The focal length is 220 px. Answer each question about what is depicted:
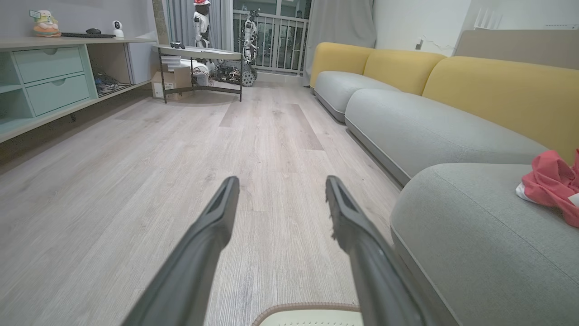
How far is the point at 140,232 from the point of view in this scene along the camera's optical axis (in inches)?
28.50

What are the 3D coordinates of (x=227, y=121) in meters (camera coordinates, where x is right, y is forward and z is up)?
(-0.488, 1.785, 0.274)

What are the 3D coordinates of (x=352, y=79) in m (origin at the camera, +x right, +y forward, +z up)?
(0.619, 2.128, 0.725)

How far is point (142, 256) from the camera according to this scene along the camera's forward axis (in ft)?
2.115

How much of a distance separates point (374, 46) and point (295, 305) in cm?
376.5

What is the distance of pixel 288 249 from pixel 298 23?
3845mm

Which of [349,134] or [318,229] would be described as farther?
[349,134]

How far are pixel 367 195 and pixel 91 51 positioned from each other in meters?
2.225

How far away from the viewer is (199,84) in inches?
106.38

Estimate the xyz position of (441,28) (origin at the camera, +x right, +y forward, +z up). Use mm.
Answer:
(1461, 2040, 1202)

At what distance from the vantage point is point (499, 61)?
4.156 feet

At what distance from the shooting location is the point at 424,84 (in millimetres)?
1816

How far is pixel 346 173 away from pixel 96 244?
42.63 inches

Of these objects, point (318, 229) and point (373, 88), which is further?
point (373, 88)

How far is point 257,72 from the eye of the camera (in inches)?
149.64

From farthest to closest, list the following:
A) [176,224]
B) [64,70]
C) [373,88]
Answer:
1. [373,88]
2. [64,70]
3. [176,224]

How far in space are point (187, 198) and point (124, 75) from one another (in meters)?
1.486

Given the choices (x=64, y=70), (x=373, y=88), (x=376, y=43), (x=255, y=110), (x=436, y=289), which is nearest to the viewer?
(x=436, y=289)

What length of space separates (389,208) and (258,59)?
11.886 feet

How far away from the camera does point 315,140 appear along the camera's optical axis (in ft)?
5.229

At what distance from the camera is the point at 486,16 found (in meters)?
1.754

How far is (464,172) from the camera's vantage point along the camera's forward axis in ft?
1.857

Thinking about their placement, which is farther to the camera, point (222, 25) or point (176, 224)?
point (222, 25)
